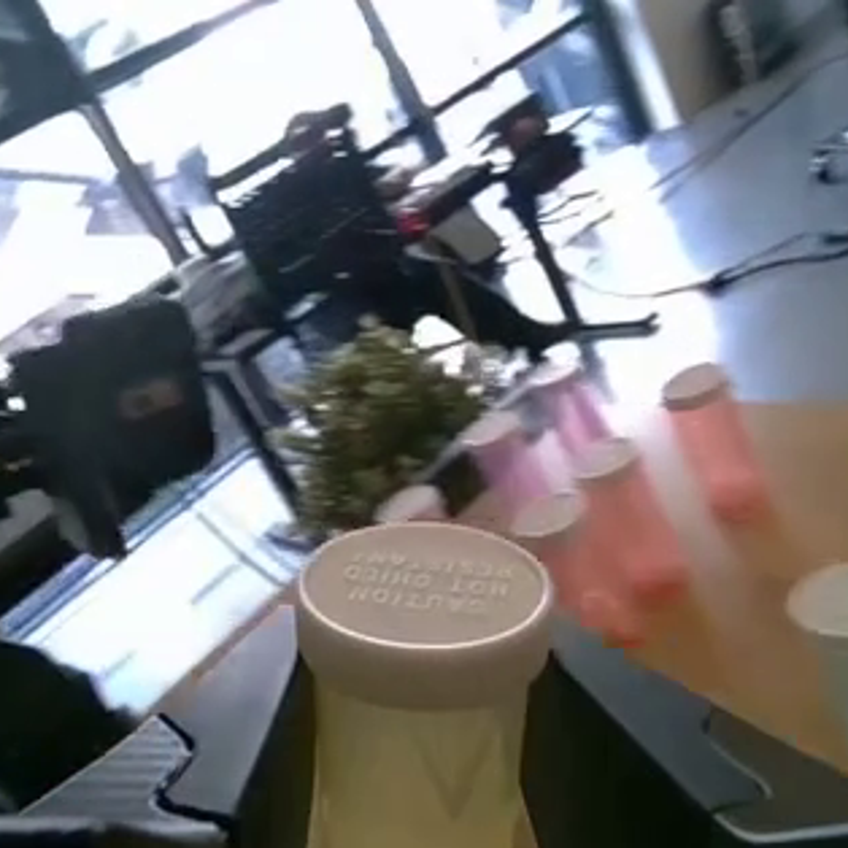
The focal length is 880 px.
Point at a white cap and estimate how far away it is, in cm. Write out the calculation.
Pixel: (425, 598)
Edges: (298, 617), (549, 617)
Size in the image = 549 − 298 = 251 px
Real size ≈ 2.4 cm
Distance = focal length × real size / size in the image = 880 × 2.4 / 251 = 8.4 cm
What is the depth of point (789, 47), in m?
4.896
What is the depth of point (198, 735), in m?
0.070
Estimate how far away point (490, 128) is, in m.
2.806
